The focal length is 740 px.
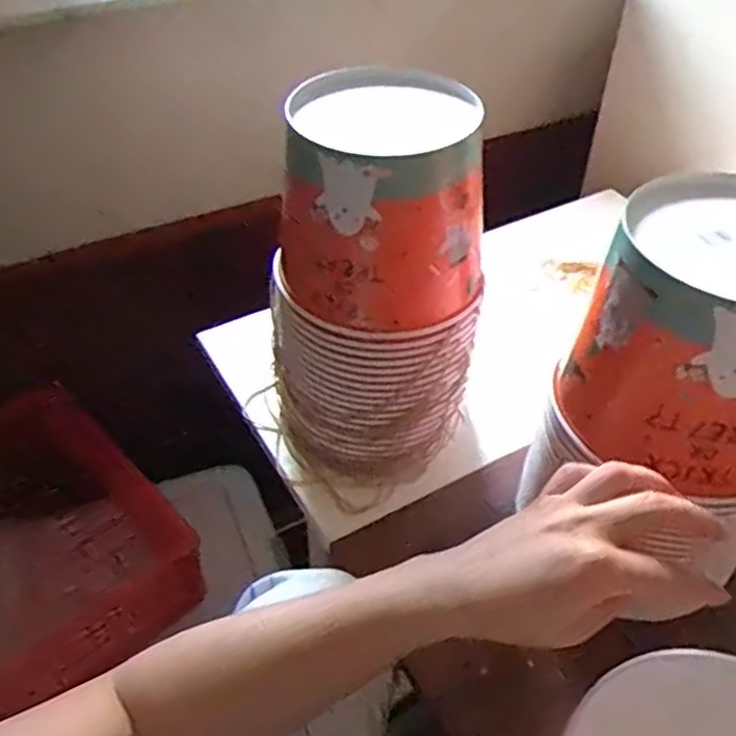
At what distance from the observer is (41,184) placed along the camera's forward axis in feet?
3.644

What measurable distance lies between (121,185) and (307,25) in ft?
1.361

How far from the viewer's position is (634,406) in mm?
427

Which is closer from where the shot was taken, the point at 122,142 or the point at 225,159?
the point at 122,142

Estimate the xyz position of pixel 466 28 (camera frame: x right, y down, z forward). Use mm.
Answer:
(139, -479, 1047)

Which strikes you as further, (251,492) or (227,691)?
(251,492)

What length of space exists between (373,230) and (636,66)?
783 millimetres

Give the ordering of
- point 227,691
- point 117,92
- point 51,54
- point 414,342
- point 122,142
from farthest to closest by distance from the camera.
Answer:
point 122,142, point 117,92, point 51,54, point 414,342, point 227,691

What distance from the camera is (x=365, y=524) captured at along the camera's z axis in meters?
0.605

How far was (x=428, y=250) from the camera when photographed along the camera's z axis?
0.503 metres

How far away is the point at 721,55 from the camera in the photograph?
3.405 feet

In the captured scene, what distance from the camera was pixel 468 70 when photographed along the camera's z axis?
1104mm

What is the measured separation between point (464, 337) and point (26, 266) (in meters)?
0.612

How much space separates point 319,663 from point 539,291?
21.97 inches

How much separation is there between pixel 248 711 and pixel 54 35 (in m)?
0.731

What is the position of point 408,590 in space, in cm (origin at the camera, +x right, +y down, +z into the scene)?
(2.1, 11.4, 38.0)

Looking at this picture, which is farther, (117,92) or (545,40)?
(545,40)

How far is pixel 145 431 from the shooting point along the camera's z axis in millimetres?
1267

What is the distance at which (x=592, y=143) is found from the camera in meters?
1.138

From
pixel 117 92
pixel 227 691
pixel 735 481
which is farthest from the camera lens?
pixel 117 92

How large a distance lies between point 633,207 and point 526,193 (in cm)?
76.1

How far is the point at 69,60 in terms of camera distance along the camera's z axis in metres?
0.863

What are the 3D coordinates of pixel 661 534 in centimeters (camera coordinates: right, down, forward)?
(14.2, 8.1, 36.0)
